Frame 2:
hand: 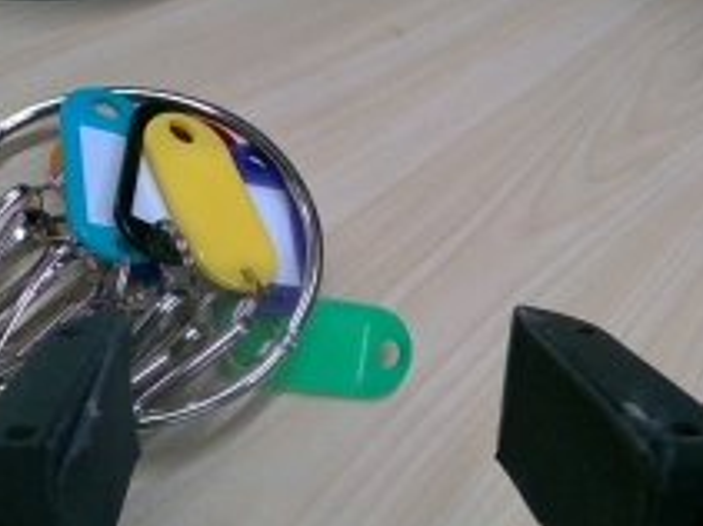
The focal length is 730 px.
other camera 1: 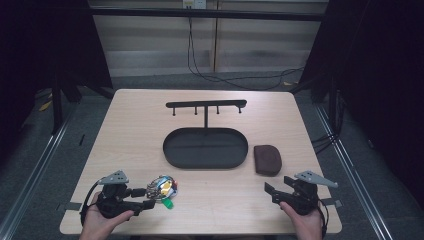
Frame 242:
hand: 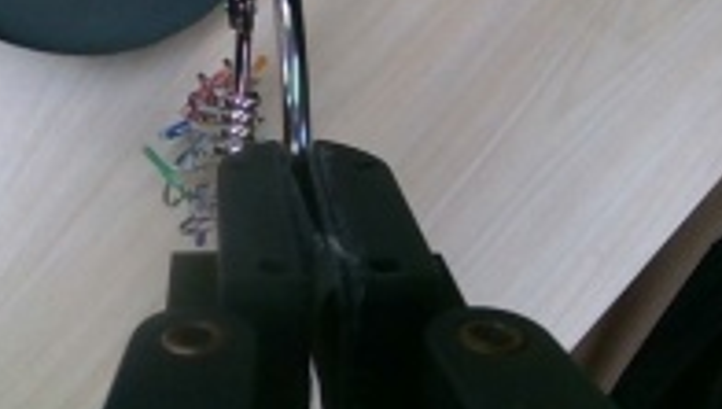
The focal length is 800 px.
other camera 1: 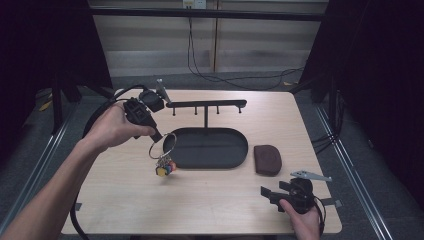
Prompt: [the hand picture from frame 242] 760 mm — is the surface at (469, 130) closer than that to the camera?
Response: Yes

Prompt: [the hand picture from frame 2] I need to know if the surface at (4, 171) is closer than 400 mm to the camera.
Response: Yes

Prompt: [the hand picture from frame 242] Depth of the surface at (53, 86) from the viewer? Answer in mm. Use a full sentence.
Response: The surface at (53, 86) is at a depth of 286 mm.

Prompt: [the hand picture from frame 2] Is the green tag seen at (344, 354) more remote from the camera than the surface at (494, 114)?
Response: No

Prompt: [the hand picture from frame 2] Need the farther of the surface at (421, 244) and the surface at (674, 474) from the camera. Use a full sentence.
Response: Between the surface at (421, 244) and the surface at (674, 474), the greater distance from the camera belongs to the surface at (421, 244).

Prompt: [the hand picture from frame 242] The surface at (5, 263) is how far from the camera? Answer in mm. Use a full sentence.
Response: The estimated depth of the surface at (5, 263) from the camera is 291 mm.

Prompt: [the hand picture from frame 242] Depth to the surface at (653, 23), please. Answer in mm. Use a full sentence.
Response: The picture puts the surface at (653, 23) at a depth of 340 mm.

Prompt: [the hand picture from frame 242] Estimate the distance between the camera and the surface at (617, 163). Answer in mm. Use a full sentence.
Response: Relative to the camera, the surface at (617, 163) sits at a depth of 345 mm.

